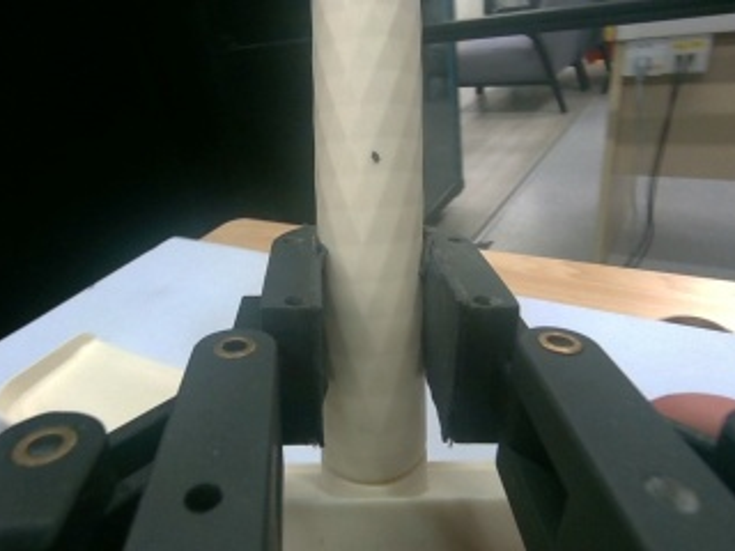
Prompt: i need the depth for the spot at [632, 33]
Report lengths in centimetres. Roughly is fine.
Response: The spot at [632, 33] sits about 127 cm away.

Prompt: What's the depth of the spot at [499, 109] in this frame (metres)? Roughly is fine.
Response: Around 3.47 m.

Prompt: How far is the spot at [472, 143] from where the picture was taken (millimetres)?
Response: Looks like 2908 mm.

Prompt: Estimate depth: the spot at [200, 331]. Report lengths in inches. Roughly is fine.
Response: It's 17 in away.

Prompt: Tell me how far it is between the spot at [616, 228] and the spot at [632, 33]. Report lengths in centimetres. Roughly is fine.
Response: About 56 cm apart.

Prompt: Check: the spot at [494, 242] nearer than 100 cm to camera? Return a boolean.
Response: False

